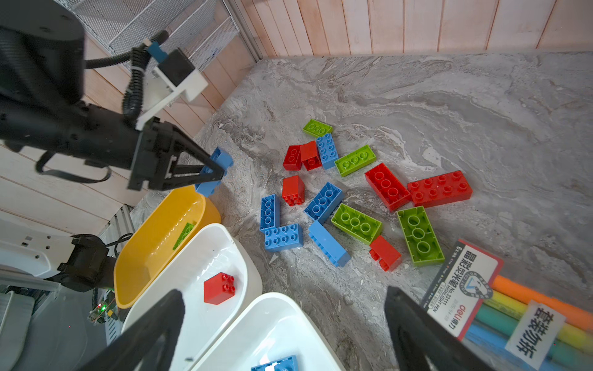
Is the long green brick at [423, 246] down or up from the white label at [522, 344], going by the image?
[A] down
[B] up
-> [B] up
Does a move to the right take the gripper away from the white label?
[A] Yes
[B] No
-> [B] No
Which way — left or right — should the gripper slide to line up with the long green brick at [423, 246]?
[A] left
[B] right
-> [B] right
